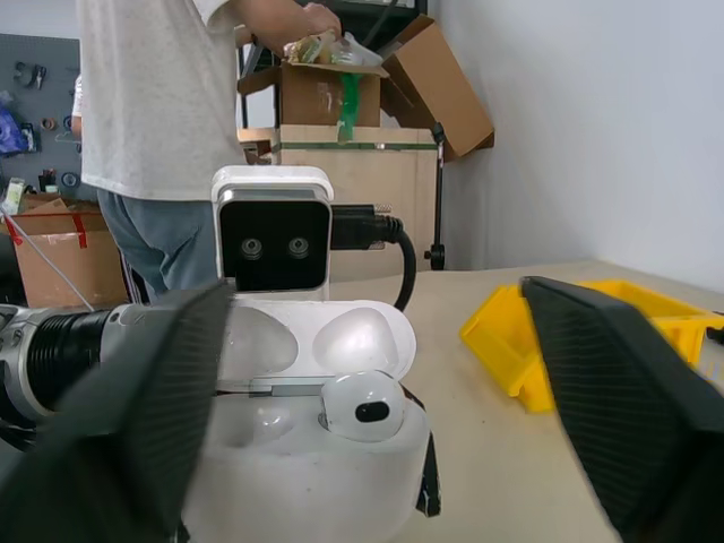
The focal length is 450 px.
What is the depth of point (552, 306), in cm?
9.1
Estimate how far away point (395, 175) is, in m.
1.065
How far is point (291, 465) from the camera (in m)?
0.095
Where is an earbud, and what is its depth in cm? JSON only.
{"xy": [363, 404], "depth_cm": 11.2}
